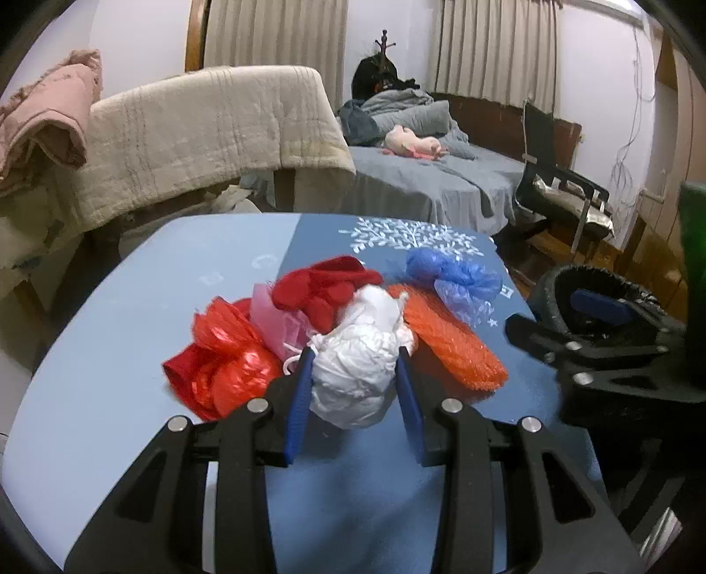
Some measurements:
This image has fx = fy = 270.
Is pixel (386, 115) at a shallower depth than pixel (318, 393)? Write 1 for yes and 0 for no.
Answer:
0
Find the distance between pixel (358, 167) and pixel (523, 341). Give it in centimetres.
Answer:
105.4
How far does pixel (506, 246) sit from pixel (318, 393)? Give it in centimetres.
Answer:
168.1
